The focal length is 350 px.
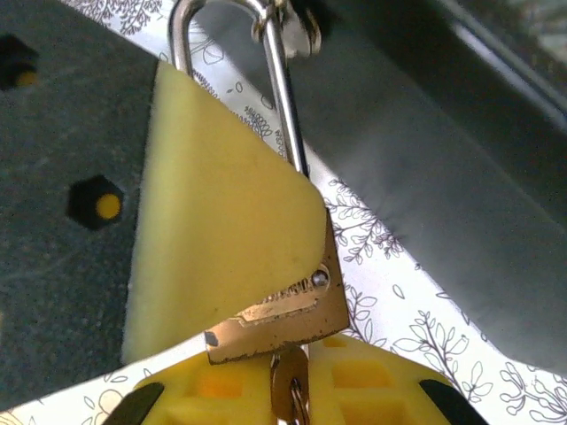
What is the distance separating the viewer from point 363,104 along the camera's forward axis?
0.08m

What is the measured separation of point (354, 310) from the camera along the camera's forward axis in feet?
0.40

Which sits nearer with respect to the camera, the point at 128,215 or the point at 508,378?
the point at 128,215

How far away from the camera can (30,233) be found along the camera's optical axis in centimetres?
3.3

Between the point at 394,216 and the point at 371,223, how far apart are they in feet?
0.05

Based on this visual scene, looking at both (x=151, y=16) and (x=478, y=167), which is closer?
(x=478, y=167)

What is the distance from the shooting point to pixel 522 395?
11.4 cm

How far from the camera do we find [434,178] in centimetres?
8.0

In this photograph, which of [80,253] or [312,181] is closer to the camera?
[80,253]

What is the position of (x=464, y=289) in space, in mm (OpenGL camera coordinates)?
(56, -24, -107)

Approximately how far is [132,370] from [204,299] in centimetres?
9.9

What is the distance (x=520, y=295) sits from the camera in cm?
8.5

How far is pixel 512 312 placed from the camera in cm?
9.4

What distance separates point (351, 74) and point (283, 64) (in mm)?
16

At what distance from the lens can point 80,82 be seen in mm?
34

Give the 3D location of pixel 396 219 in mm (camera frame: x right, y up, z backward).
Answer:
(36, -2, -113)
